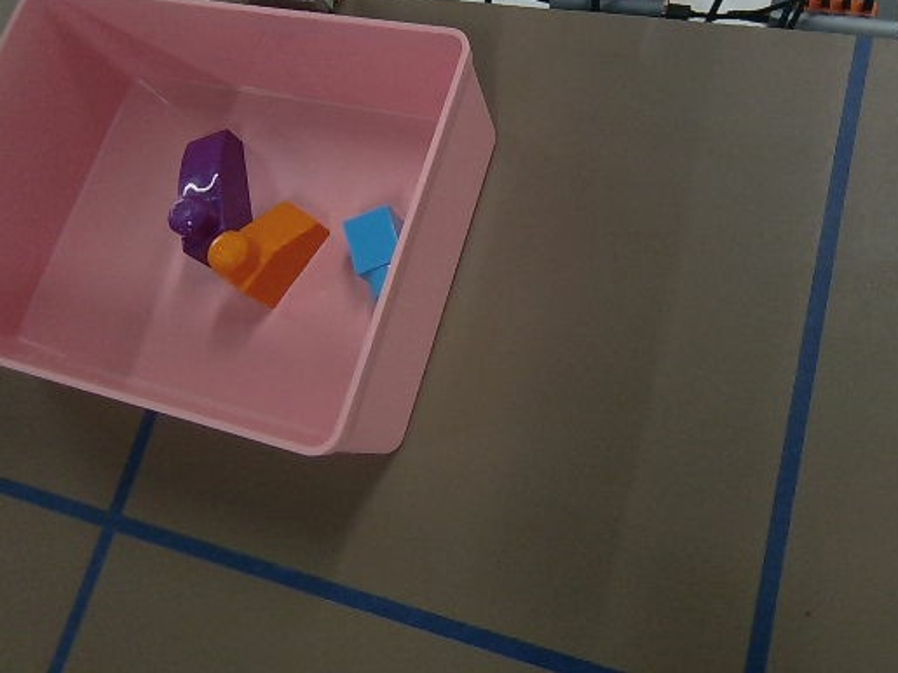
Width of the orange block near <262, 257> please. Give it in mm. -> 45
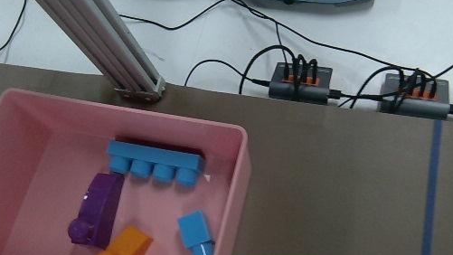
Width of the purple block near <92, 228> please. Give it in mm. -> 43
